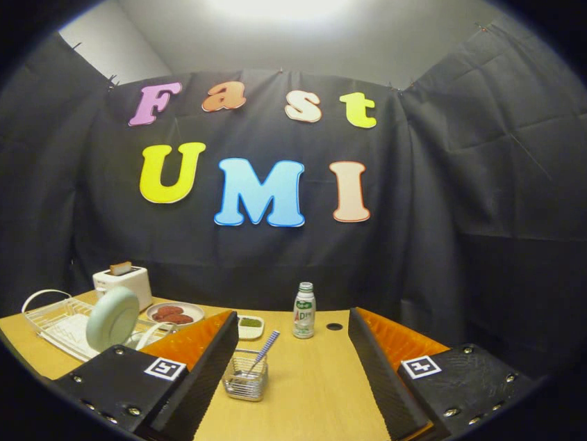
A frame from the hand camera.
**I need the actual distance from pixel (167,340) to the spoon at (264,350), not the on-screen one. [cm] Just the number.**
30.6

**The spoon at (264,350) nearer to the lens than the bottle at (303,310)? Return a boolean.**
True

**How far from the camera would you say the small white dish at (250,325) is? [cm] Just the number.**
60.7

**Is the white toaster at (123,282) at a shallower depth than pixel (262,293)? Return a boolean.**
True

**Can you tell me whether pixel (205,62) or pixel (185,140) is closer to the camera?**
pixel (185,140)

**Which one is closer up, pixel (167,340) or pixel (271,128)?**
pixel (167,340)

